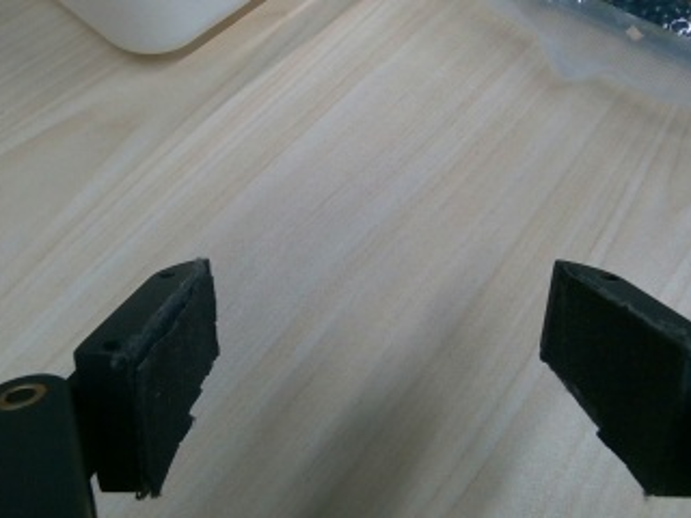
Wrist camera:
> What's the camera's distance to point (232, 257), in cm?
15.1cm
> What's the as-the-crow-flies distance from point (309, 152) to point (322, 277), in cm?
4.9cm
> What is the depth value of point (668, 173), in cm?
17.1cm
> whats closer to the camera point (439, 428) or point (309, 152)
Point (439, 428)
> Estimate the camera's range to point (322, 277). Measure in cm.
15.0cm
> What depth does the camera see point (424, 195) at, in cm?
16.4cm
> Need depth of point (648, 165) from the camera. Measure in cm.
17.3cm
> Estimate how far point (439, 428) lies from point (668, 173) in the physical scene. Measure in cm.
12.7cm
